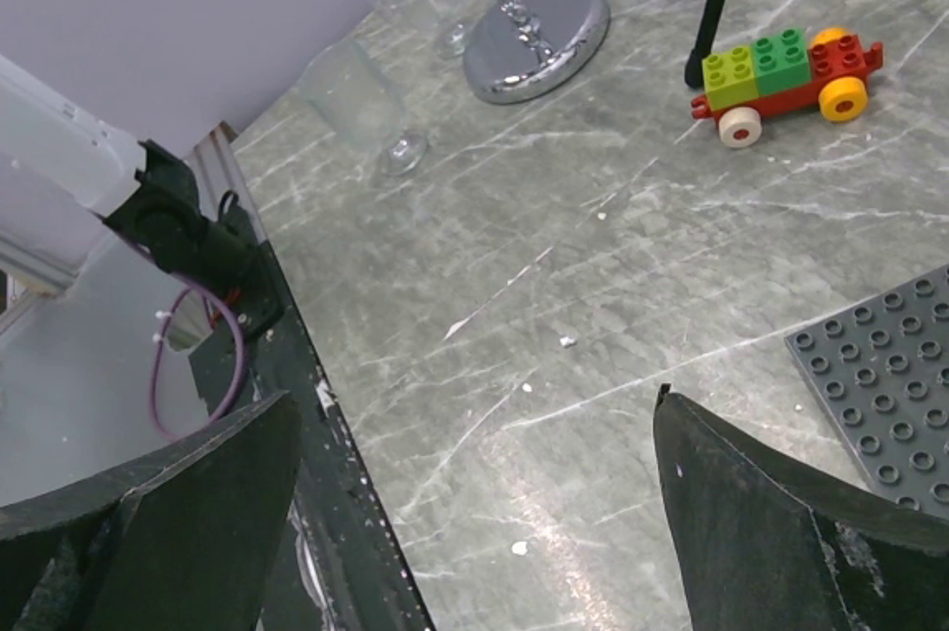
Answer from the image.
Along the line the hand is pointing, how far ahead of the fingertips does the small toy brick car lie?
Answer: 31.1 cm
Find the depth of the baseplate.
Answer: 32.5 cm
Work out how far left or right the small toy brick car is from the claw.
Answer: Right: 17.9 cm
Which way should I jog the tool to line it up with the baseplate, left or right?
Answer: Right
